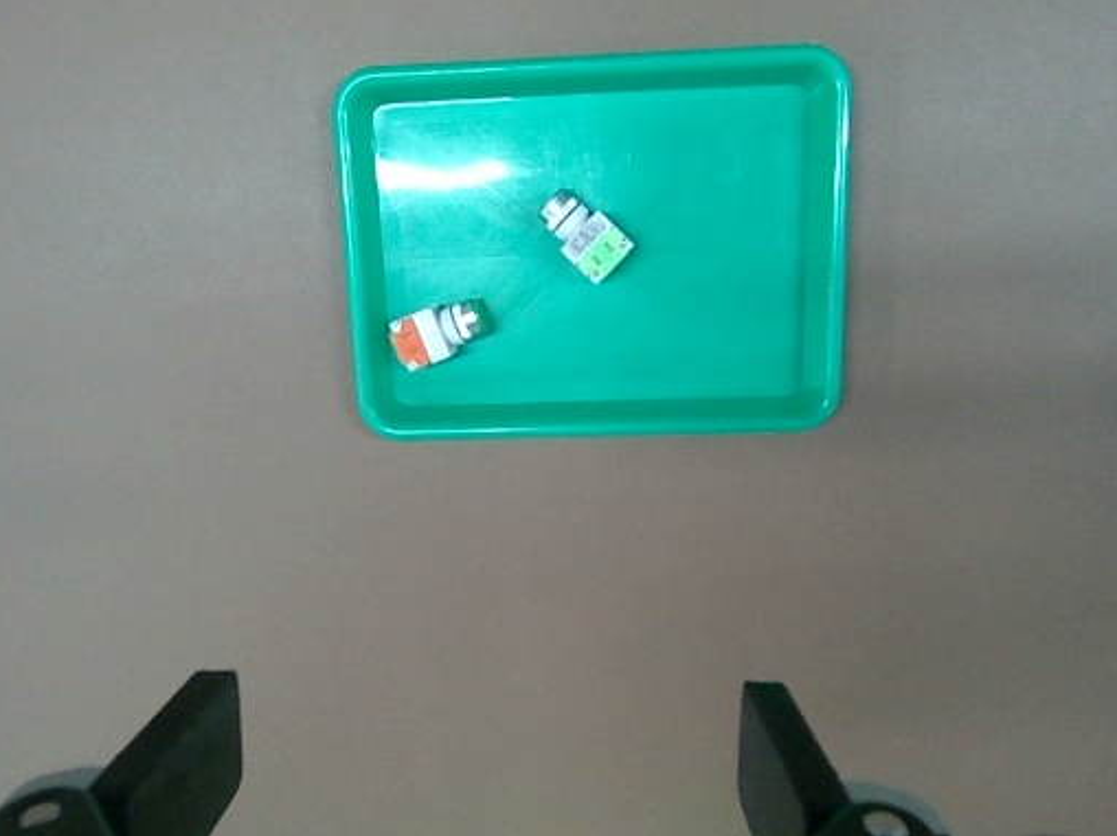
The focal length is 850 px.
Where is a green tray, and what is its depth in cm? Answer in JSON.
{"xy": [709, 152], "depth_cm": 57.7}
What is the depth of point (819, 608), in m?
0.646
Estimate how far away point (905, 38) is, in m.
0.554
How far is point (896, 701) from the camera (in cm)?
66.0
